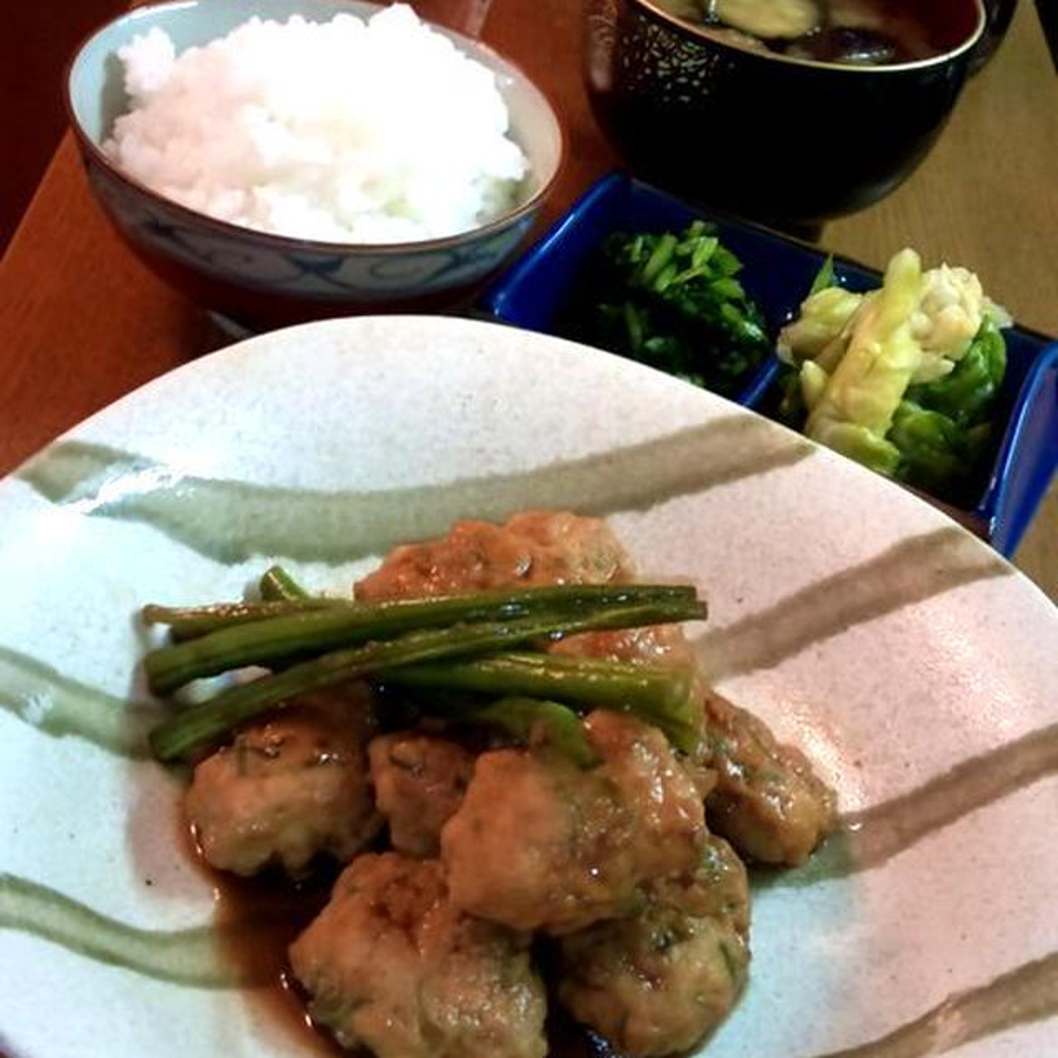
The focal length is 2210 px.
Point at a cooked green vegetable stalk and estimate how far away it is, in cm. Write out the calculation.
Location: (394, 655)
Opposite edges: (151, 734), (696, 600)
Size in the image = sqrt((696 - 151)^2 + (734 - 600)^2) = 561 px
Actual size ≈ 10.2 cm
Depth = focal length * actual size / size in the image = 2210 * 10.2 / 561 = 40.2 cm
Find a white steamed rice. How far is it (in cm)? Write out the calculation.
Location: (323, 128)
Opposite edges: (124, 114), (518, 147)
Size in the image = sqrt((518 - 124)^2 + (147 - 114)^2) = 395 px
Actual size ≈ 8.9 cm
Depth = focal length * actual size / size in the image = 2210 * 8.9 / 395 = 49.8 cm
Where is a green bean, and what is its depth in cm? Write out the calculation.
Location: (382, 625)
Opposite edges: (144, 660), (690, 590)
Size in the image = sqrt((690 - 144)^2 + (660 - 590)^2) = 550 px
Actual size ≈ 10.1 cm
Depth = focal length * actual size / size in the image = 2210 * 10.1 / 550 = 40.6 cm
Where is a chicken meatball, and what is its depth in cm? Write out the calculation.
Location: (501, 557)
Opposite edges: (356, 587), (617, 544)
Size in the image = sqrt((617 - 356)^2 + (587 - 544)^2) = 265 px
Actual size ≈ 5.0 cm
Depth = focal length * actual size / size in the image = 2210 * 5.0 / 265 = 41.7 cm
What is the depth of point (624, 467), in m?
0.467
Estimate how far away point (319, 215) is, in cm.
48.5
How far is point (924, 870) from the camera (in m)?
0.418
